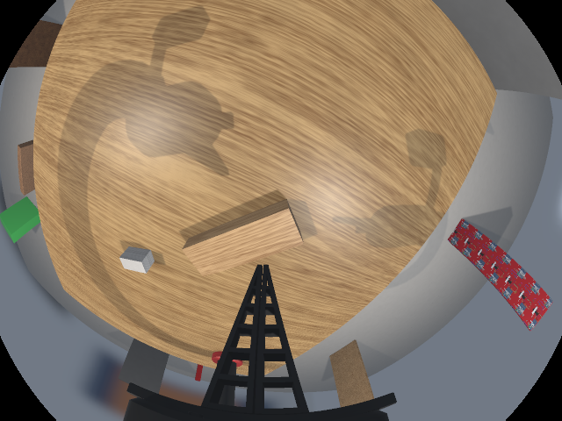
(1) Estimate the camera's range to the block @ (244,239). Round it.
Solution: 0.22 m
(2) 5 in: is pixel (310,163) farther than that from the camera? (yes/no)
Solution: Yes
